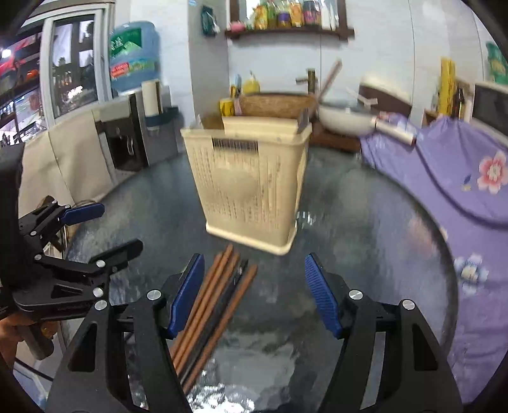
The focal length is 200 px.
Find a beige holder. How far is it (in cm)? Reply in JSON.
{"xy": [247, 168], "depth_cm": 19.8}
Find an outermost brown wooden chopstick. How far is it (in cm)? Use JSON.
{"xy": [178, 353], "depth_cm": 14.2}
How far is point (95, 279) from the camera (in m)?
0.091
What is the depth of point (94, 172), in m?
0.830
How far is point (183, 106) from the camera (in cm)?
89.6
